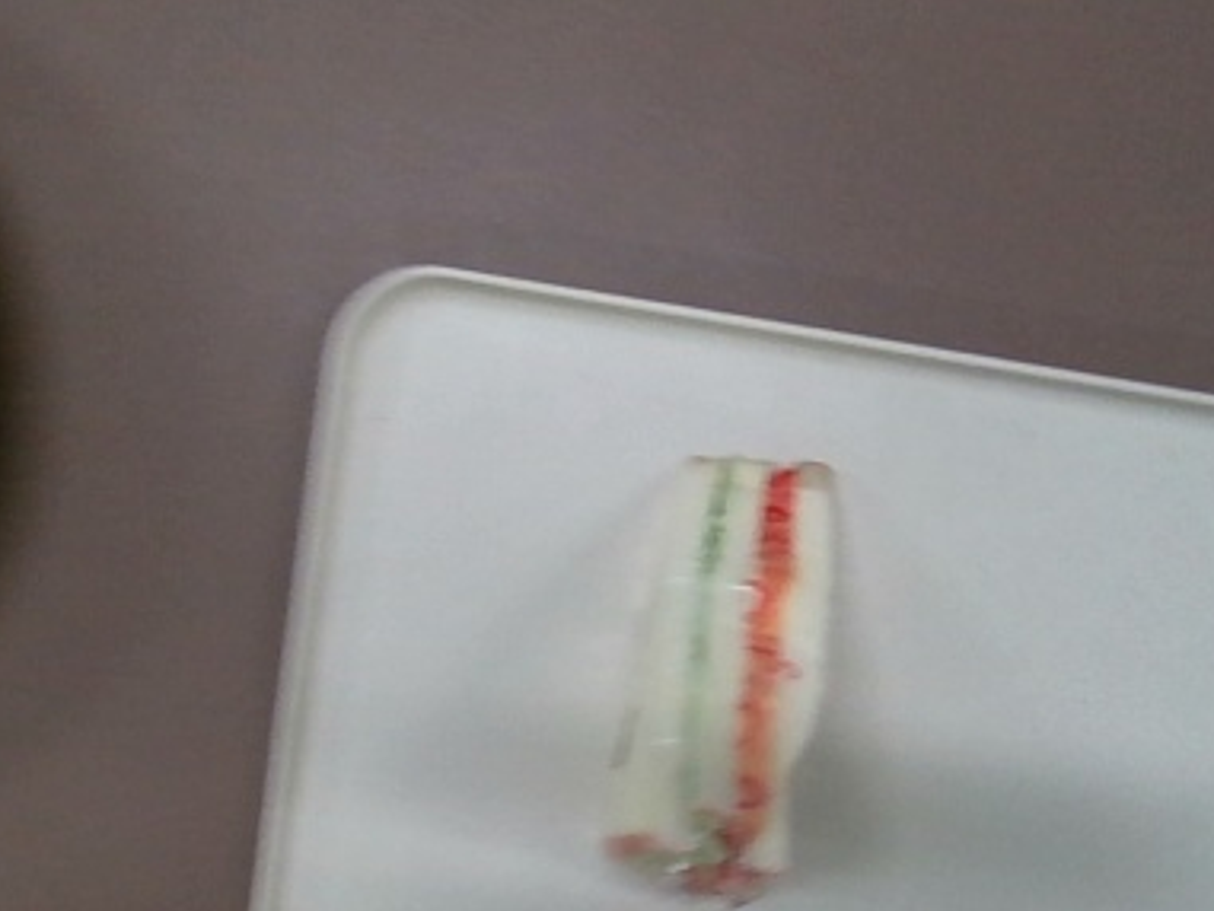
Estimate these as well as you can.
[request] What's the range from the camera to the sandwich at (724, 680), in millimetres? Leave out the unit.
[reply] 392
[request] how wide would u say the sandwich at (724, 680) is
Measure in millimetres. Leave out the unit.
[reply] 63
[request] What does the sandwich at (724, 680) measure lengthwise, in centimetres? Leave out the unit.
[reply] 15
